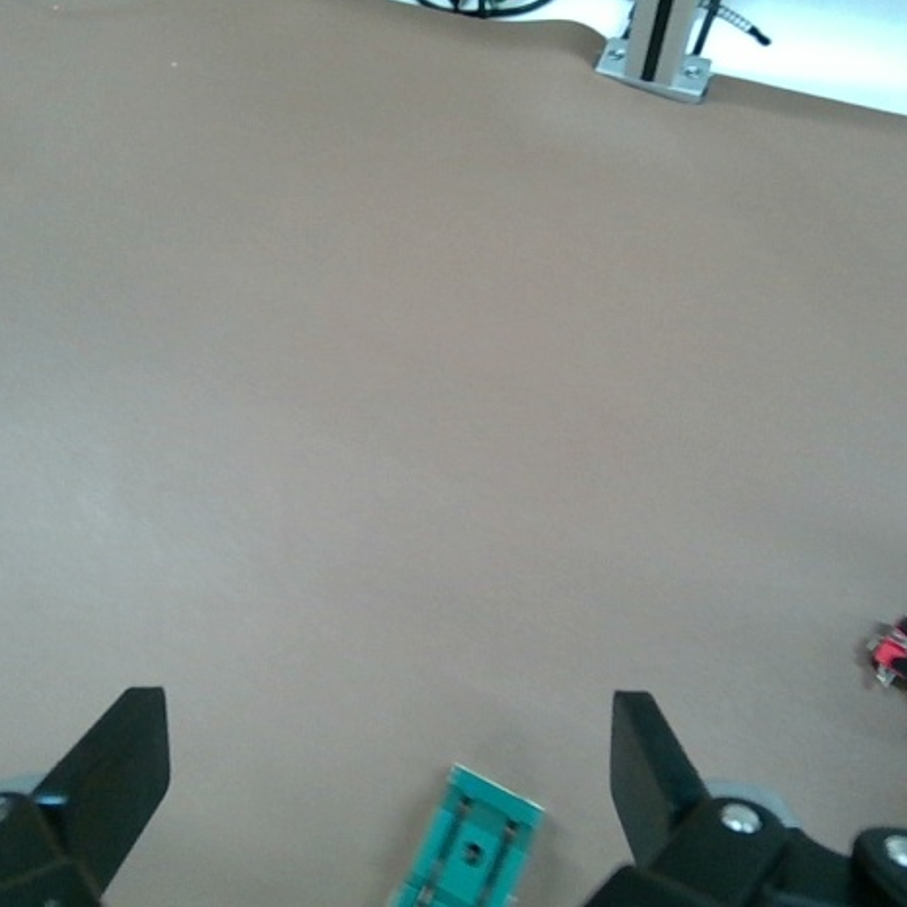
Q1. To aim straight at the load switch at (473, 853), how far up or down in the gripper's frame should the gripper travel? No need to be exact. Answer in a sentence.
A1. Seen from the wrist camera, the load switch at (473, 853) sits off the gripper axis vertically, at 119 millimetres down.

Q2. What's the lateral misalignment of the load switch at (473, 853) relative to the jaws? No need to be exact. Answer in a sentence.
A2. In the left-right direction, the load switch at (473, 853) is displaced from the claw by 26 millimetres to the right.

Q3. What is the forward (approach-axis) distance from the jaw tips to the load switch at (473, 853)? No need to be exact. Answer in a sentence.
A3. The remaining forward travel before the fingers are even with the load switch at (473, 853) is 139 millimetres.

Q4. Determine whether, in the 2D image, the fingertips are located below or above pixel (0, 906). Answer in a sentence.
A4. In the 2D image, the fingertips are above pixel (0, 906).

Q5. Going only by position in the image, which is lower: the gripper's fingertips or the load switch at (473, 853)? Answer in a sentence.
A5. The load switch at (473, 853) is lower in the image.

